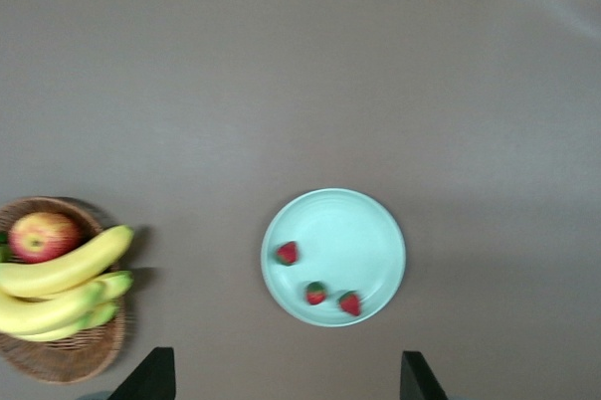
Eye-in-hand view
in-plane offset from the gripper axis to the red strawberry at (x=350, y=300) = right by 6.4 cm; down by 7.5 cm
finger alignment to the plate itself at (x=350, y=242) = right by 6.5 cm; up by 0.5 cm
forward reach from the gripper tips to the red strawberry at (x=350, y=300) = 37.9 cm
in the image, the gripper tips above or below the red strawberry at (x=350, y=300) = below
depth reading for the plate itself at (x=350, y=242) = 56.2 cm
